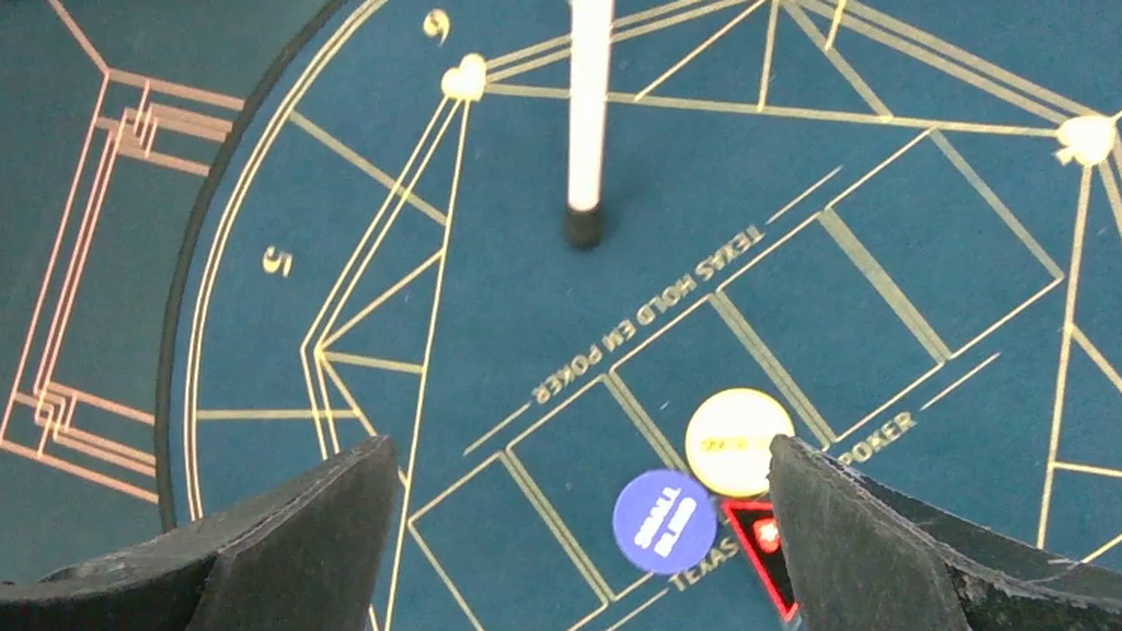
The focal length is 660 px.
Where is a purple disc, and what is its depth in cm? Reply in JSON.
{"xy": [665, 517], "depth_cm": 30.4}
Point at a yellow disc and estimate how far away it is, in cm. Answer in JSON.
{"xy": [741, 418], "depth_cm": 30.1}
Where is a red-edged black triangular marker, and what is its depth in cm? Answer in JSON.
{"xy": [750, 514], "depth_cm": 29.7}
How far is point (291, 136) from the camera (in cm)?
34.5
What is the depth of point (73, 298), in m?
0.364
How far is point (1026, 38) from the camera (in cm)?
29.3
